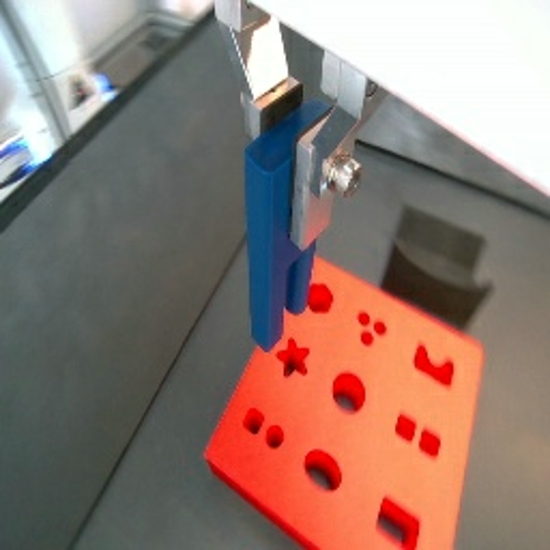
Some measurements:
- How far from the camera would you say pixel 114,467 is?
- ~14.8 in
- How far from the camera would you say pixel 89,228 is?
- ~14.8 in
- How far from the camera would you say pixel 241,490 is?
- ~13.2 in
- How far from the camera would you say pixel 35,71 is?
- ~17.6 in
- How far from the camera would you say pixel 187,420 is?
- ~15.8 in
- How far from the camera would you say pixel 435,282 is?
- ~16.7 in
